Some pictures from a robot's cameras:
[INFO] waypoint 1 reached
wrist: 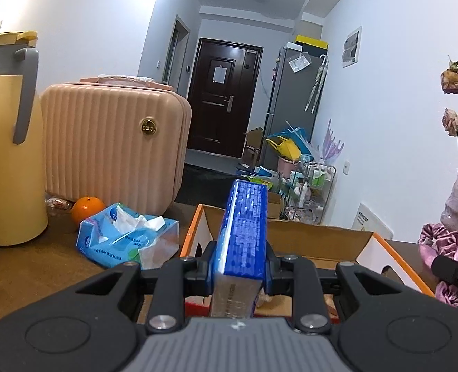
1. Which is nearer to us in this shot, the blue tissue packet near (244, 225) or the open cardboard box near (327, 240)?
The blue tissue packet is nearer the lens.
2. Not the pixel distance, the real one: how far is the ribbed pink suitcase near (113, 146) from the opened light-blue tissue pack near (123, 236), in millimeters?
About 170 mm apart.
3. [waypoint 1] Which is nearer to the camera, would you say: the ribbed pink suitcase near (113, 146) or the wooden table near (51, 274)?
Pretty sure it's the wooden table.
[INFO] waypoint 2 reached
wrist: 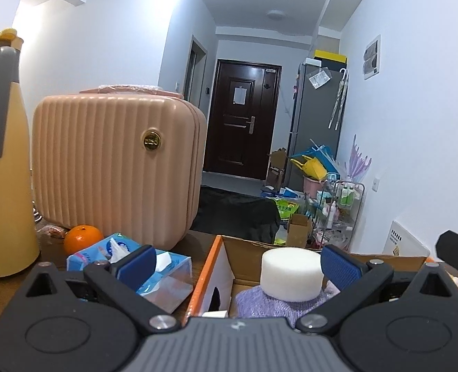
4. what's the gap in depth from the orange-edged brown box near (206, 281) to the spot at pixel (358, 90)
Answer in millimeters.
Roughly 1905 mm farther from the camera.
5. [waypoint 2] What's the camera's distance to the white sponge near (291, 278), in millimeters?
The camera is 198 mm from the white sponge near (291, 278).
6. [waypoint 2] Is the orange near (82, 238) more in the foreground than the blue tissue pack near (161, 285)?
no
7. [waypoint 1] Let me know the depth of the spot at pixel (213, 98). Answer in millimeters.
Maybe 4525 mm.
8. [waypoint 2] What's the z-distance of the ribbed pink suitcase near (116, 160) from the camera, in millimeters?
The ribbed pink suitcase near (116, 160) sits about 339 mm away.
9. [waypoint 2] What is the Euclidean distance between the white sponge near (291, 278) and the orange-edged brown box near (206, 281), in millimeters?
About 78 mm, straight-line.
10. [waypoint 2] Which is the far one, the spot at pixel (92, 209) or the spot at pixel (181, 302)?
The spot at pixel (92, 209) is deeper.
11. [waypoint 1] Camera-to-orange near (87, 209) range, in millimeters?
About 372 mm from the camera.
